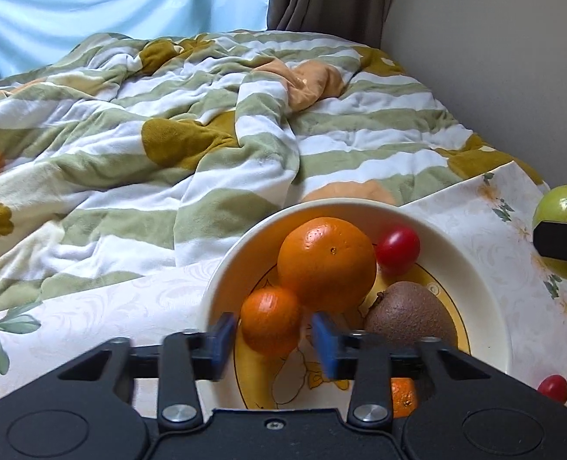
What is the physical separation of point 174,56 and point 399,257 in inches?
34.21

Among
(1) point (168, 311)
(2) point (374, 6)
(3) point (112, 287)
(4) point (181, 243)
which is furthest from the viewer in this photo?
(2) point (374, 6)

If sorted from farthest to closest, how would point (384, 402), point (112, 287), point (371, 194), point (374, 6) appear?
point (374, 6), point (371, 194), point (112, 287), point (384, 402)

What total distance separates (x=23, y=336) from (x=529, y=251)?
45.5 cm

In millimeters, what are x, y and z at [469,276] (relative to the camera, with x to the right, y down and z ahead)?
(134, 32, 204)

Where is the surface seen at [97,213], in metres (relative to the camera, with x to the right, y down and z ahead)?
(-0.296, -0.029, 0.455)

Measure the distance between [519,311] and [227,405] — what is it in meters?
0.250

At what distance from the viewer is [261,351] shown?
16.5cm

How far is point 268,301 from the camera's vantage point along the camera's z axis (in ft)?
0.549

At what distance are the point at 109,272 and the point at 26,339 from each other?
0.712 feet

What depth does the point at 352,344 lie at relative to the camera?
0.341 ft

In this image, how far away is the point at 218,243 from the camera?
0.387m

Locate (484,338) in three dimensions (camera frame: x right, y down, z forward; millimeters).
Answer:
(140, 73, 183)

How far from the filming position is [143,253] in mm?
403

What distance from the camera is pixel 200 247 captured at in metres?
0.386

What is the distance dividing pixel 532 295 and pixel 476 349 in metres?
0.115

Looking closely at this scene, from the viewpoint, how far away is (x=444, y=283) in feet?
0.713

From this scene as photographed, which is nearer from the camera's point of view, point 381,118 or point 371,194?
point 371,194

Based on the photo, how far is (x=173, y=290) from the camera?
0.696ft

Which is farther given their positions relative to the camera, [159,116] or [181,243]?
[159,116]

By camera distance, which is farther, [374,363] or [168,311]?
[168,311]

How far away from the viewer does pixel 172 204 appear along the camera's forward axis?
1.578 feet

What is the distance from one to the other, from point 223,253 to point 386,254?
22.1 centimetres
